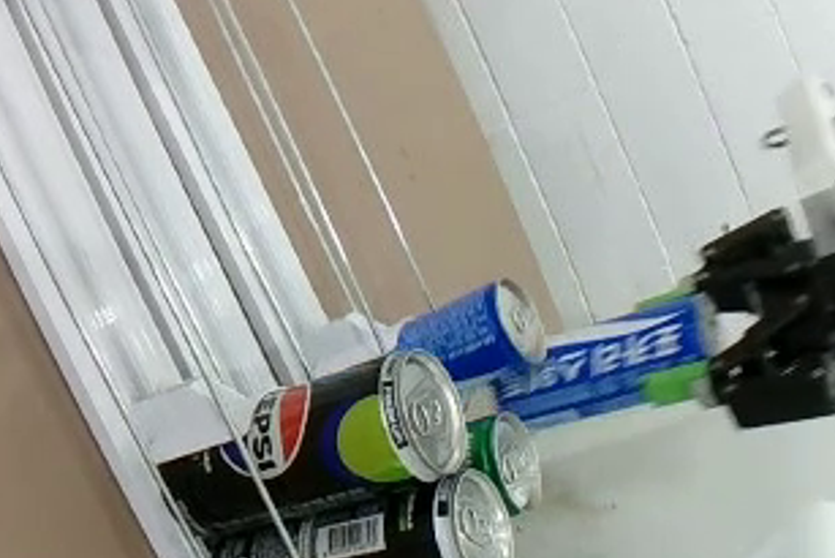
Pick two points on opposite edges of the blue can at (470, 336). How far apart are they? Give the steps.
Real span ≈ 4.4 cm
Opposite edges: (454, 300), (488, 374)
Span in the image = √((488 − 454)² + (374 − 300)²) = 81 px
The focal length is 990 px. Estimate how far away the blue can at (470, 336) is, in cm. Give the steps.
Depth = focal length × real span / span in the image = 990 × 4.4 / 81 = 53.8 cm
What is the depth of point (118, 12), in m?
0.523
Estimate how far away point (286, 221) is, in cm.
62.8
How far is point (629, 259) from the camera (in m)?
1.972
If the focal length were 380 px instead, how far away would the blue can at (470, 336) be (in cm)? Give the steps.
Depth = focal length × real span / span in the image = 380 × 4.4 / 81 = 20.6 cm
